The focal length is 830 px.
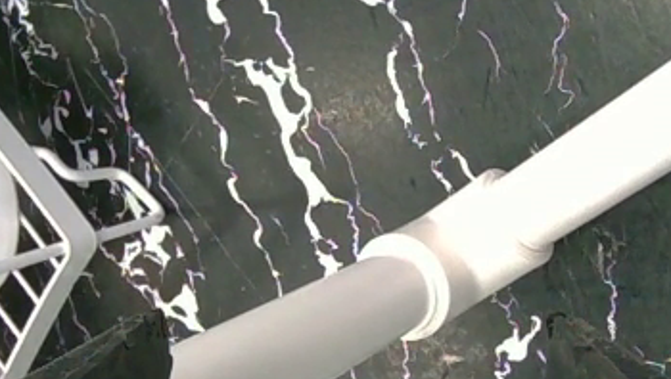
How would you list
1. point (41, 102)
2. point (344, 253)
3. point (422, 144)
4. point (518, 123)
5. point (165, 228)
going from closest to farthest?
point (518, 123), point (422, 144), point (344, 253), point (165, 228), point (41, 102)

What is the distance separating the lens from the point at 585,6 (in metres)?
0.247

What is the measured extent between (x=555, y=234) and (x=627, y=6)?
0.229ft

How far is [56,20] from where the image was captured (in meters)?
0.391

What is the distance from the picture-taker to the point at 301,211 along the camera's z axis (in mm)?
329

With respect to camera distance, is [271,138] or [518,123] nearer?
[518,123]

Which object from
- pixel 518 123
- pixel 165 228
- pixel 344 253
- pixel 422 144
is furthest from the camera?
pixel 165 228

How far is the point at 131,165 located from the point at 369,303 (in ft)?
0.635

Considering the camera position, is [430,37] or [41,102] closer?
[430,37]

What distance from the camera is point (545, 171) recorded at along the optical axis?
0.239 metres

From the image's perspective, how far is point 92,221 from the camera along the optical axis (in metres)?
0.404

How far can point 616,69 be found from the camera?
9.66 inches

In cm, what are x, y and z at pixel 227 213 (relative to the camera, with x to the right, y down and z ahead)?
(-4.5, 1.0, 35.3)

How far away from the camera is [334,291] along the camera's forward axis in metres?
0.217

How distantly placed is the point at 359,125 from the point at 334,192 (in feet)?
0.096

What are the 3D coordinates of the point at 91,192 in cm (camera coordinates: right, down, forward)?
(-11.4, 0.2, 40.2)

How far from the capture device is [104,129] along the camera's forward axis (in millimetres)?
387

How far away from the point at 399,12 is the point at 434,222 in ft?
0.252

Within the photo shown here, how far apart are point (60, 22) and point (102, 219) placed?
0.092 m

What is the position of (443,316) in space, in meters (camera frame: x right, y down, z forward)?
(0.032, 0.038, 0.243)

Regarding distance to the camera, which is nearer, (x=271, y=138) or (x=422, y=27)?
(x=422, y=27)

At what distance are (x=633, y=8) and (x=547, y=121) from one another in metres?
0.043

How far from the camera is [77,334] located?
17.04 inches
